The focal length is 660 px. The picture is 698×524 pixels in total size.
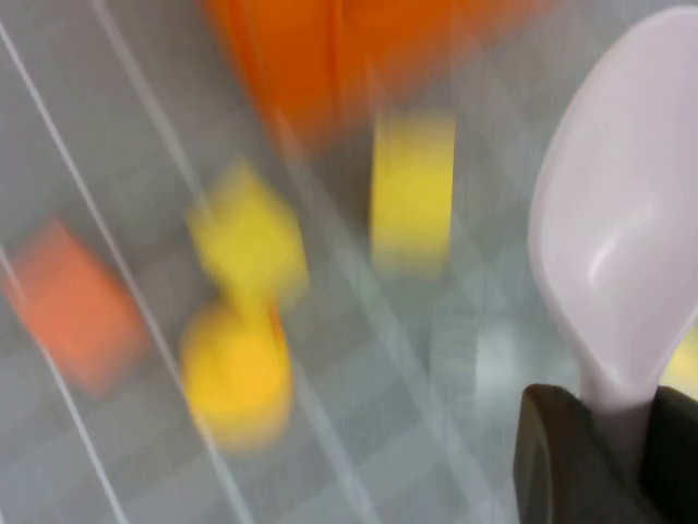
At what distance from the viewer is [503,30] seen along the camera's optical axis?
1.261ft

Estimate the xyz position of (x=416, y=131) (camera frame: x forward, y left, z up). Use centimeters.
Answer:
(37.2, -4.0, 7.9)

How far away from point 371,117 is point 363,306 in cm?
10.9

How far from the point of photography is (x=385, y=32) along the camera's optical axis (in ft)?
1.079

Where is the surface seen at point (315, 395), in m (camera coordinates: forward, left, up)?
(0.327, 0.014, -0.062)

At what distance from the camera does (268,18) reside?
0.898 ft

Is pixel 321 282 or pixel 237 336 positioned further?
pixel 321 282

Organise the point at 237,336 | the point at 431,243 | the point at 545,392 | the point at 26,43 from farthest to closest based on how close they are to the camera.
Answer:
the point at 26,43 → the point at 431,243 → the point at 237,336 → the point at 545,392

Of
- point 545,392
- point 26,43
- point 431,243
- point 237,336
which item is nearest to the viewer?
point 545,392

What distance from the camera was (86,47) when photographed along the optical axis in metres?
0.368

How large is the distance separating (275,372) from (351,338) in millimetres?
51

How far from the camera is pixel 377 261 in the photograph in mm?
348

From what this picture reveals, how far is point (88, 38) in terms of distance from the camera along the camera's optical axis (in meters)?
0.369

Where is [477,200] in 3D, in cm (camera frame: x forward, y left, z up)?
(36.2, -7.3, 3.9)

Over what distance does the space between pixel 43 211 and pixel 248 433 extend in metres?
0.160

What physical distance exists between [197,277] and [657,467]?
0.270 meters

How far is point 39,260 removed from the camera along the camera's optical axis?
1.124 ft

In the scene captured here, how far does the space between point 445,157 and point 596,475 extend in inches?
10.36

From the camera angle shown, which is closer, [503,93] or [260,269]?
[260,269]

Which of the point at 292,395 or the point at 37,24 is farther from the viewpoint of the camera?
the point at 37,24

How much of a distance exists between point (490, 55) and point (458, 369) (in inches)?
7.21

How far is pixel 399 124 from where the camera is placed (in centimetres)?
37.2

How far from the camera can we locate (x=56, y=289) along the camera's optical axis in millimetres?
304
